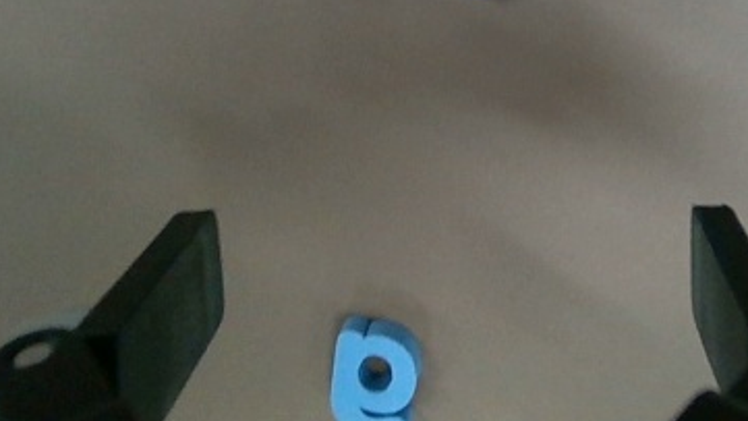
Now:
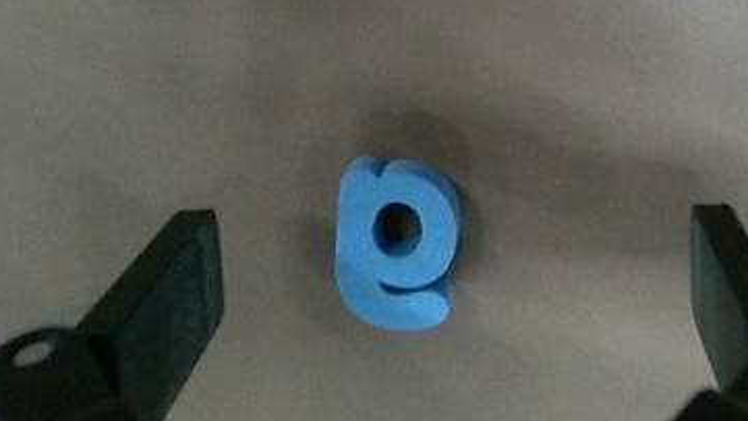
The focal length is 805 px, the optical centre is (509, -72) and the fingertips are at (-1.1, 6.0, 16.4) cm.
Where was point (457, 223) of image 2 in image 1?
[417, 370]
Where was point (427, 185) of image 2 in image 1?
[396, 344]
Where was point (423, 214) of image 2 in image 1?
[393, 364]
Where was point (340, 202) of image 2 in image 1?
[336, 351]
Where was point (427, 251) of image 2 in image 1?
[396, 389]
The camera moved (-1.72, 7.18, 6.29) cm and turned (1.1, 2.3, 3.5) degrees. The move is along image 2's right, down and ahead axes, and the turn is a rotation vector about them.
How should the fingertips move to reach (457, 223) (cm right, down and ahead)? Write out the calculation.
In image 1: (417, 370)
Lens distortion: small
With the camera's turn undone = (417, 370) rotated by (-1.1, -2.3, -3.5) degrees = (411, 398)
Disparity in y = 398 - 223 = 175 px
Pixels from centre = 398 - (-72) = 470 px
Depth = (focal length * move down - pixels from centre * move ahead) / disparity = (805 * 7.18 - 470 * 6.29) / 175 = (5779.9 - 2956.3) / 175 = 2823.6 / 175 = 16.1 cm
Right of the camera = (x - centre x) * depth / focal length = (457 - 509) * 16.1 / 805 = -1.0 cm
Down from the camera = (y - centre y) * depth / focal length = (223 - (-72)) * 16.1 / 805 = 5.9 cm
Offset = (right, down, depth) - fingertips = (-1.0, 5.9, 16.1) - (-1.1, 6.0, 16.4) = (0.1, -0.1, -0.3) cm
Between the fingers? yes
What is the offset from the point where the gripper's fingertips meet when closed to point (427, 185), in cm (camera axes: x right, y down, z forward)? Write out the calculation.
In image 1: (396, 344)
Lens distortion: small
With the camera's turn undone = (396, 344) rotated by (-1.1, -2.3, -3.5) degrees = (388, 374)
Disparity in y = 374 - 185 = 189 px
Pixels from centre = 374 - (-72) = 446 px
Depth = (focal length * move down - pixels from centre * move ahead) / disparity = (805 * 7.18 - 446 * 6.29) / 189 = (5779.9 - 2805.34) / 189 = 2974.56 / 189 = 15.7 cm
Right of the camera = (x - centre x) * depth / focal length = (427 - 509) * 15.7 / 805 = -1.6 cm
Down from the camera = (y - centre y) * depth / focal length = (185 - (-72)) * 15.7 / 805 = 5.0 cm
Offset = (right, down, depth) - fingertips = (-1.6, 5.0, 15.7) - (-1.1, 6.0, 16.4) = (-0.5, -1.0, -0.7) cm
Between the fingers? maybe
